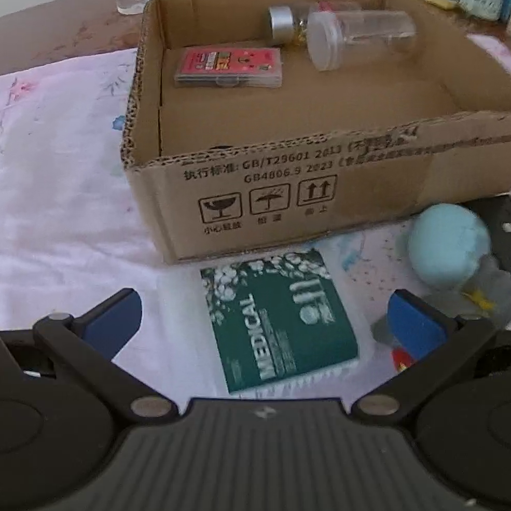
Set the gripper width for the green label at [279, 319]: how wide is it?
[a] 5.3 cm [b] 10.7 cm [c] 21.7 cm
[a] 5.3 cm
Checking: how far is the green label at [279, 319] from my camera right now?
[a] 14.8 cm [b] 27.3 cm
[a] 14.8 cm
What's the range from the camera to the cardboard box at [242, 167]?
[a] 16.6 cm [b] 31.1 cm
[a] 16.6 cm
